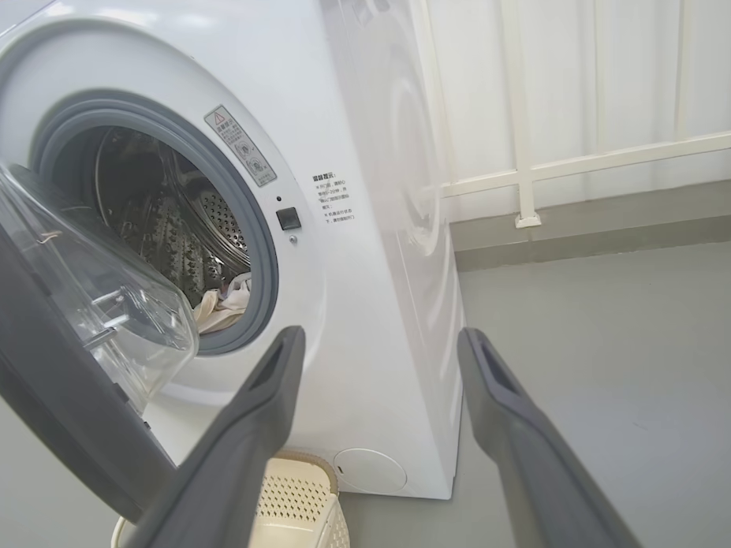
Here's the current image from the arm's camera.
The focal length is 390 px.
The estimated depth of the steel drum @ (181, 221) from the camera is 33.2 inches.
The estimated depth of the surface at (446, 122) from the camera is 50.0 inches.
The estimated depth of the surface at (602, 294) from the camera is 37.2 inches.
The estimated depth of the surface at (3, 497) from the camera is 32.7 inches.
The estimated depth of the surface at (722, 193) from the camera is 43.3 inches.
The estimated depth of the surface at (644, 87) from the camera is 42.5 inches.
